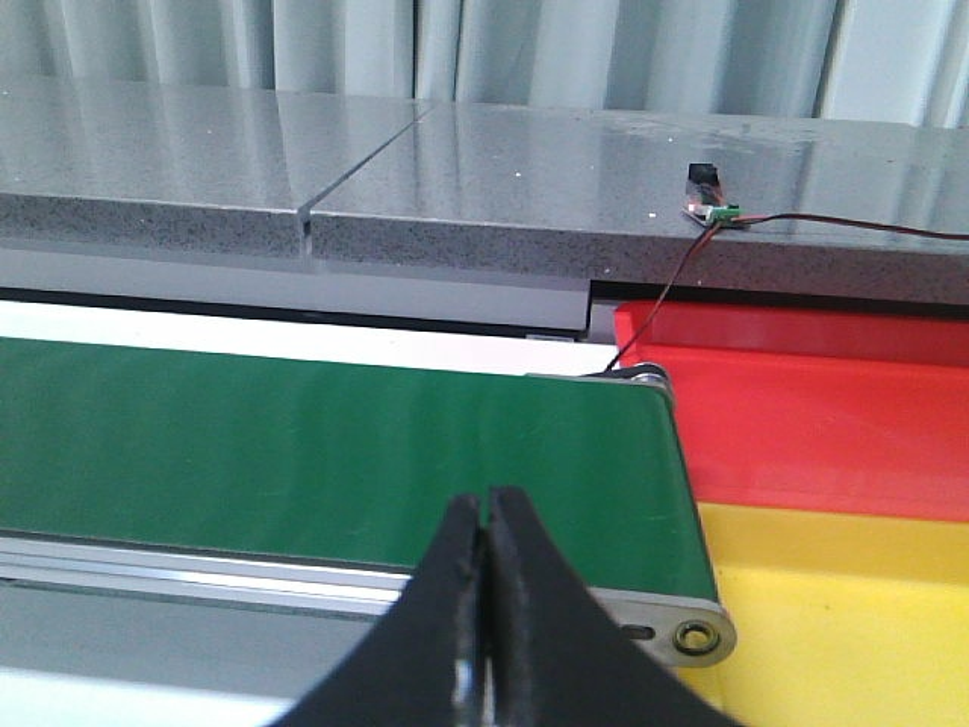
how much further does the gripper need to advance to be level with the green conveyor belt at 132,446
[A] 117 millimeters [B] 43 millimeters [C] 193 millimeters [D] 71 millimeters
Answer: [C]
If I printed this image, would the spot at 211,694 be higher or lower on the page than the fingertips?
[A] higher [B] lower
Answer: [B]
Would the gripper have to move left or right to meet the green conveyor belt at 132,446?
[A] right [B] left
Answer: [B]
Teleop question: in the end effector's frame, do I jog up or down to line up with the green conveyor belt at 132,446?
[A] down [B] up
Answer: [A]
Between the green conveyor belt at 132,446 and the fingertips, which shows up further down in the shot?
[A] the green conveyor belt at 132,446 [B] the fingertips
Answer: [B]
